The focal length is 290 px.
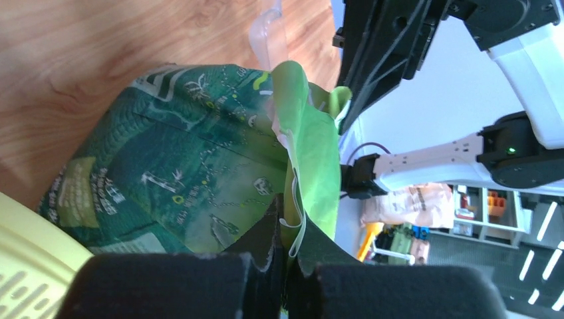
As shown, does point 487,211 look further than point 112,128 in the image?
Yes

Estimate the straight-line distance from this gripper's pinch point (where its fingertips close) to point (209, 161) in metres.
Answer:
0.059

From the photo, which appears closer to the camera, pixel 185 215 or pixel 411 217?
pixel 185 215

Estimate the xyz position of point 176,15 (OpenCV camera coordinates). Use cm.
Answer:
(-11.8, -15.7, 30.4)

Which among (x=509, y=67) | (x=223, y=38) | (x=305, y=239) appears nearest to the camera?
(x=305, y=239)

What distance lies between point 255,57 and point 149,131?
0.909 ft

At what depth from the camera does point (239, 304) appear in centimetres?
3.0

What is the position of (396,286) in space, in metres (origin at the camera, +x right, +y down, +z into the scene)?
(0.012, 0.013, 0.031)

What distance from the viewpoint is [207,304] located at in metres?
0.029

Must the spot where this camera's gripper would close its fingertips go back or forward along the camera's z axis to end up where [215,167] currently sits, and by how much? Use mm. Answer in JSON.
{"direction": "forward", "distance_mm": 29}

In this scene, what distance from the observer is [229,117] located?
0.619ft

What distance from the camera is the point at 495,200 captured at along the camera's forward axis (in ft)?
11.217

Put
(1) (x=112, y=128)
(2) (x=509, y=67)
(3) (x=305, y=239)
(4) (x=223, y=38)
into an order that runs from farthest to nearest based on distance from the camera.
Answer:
(4) (x=223, y=38), (2) (x=509, y=67), (1) (x=112, y=128), (3) (x=305, y=239)

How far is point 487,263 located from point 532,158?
145.87 inches

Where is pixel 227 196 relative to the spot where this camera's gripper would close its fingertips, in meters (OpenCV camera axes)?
(-0.034, 0.003, 0.021)

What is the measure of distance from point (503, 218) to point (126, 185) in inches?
162.04

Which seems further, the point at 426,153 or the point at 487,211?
the point at 487,211

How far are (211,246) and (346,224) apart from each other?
30.60 inches

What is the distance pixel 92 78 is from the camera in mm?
240

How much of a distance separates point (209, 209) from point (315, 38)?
526 millimetres

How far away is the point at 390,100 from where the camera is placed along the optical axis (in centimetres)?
82.9

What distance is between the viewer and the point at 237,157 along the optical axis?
181 mm

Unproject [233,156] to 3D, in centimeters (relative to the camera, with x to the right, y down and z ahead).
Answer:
(-3.4, -0.4, 18.1)

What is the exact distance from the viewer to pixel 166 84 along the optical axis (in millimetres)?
203

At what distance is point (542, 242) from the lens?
122.20 inches

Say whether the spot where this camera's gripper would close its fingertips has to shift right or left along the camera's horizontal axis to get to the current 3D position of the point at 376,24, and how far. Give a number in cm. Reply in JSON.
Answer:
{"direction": "right", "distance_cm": 6.2}

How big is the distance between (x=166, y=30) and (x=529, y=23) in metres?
0.333
